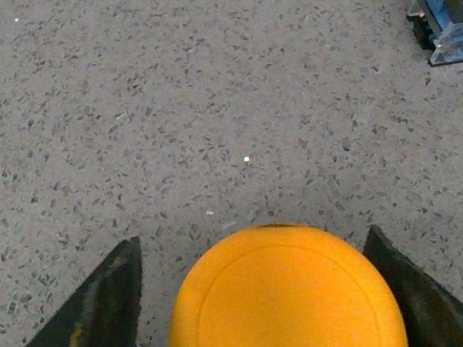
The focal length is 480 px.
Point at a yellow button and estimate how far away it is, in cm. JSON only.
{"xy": [288, 340], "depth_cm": 7.4}
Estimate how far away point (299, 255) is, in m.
0.08
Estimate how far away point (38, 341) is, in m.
0.07
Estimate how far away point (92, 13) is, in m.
0.23
